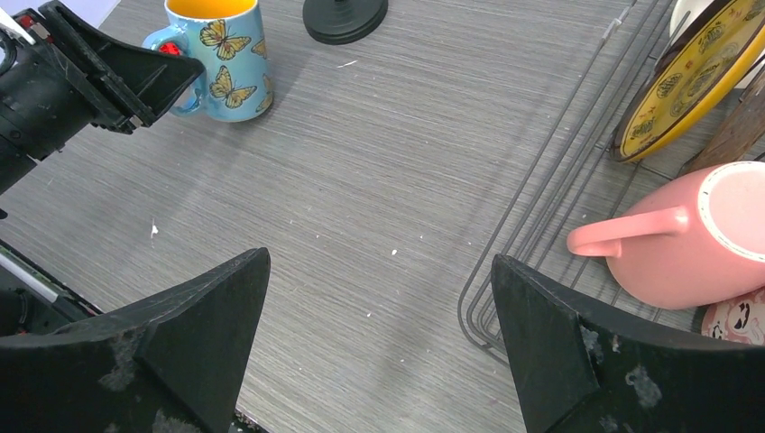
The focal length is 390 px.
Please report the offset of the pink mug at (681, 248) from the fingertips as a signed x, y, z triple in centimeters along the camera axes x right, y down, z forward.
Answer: [17.3, 0.1, 7.2]
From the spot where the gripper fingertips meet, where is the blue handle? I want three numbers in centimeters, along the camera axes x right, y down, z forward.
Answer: [-19.1, -18.4, 20.2]
